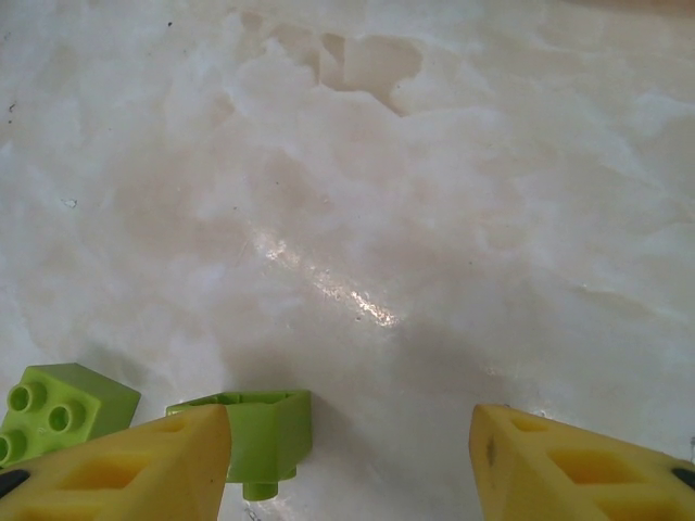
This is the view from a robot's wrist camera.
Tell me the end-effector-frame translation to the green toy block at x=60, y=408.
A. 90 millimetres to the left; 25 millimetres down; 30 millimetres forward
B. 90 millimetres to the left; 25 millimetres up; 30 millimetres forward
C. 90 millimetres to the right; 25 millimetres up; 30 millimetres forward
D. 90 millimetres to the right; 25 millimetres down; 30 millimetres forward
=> A. 90 millimetres to the left; 25 millimetres down; 30 millimetres forward
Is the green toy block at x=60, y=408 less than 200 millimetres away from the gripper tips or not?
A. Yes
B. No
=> A. Yes
